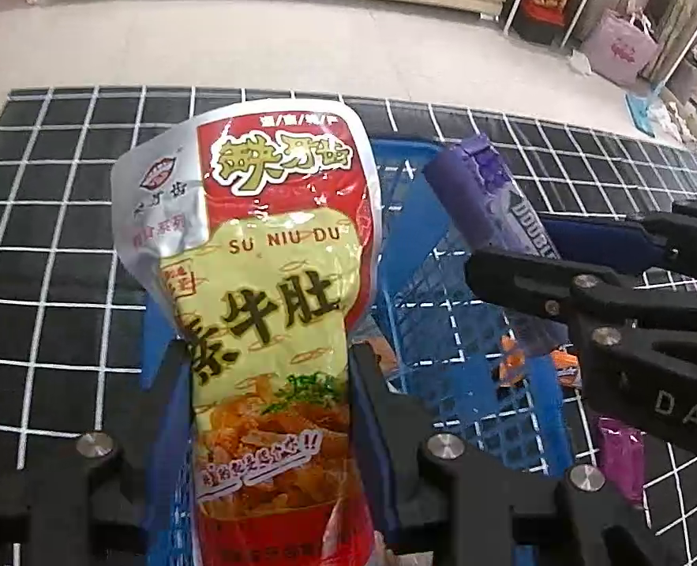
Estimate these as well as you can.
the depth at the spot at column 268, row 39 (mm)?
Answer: about 1253 mm
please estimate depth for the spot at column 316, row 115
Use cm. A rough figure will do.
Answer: about 14 cm
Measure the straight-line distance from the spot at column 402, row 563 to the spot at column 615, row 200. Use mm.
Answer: about 480 mm
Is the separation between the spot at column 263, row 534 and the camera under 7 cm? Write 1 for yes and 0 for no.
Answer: 0
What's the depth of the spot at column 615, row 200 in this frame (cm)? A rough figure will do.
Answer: about 51 cm
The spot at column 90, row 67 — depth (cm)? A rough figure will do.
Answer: about 105 cm
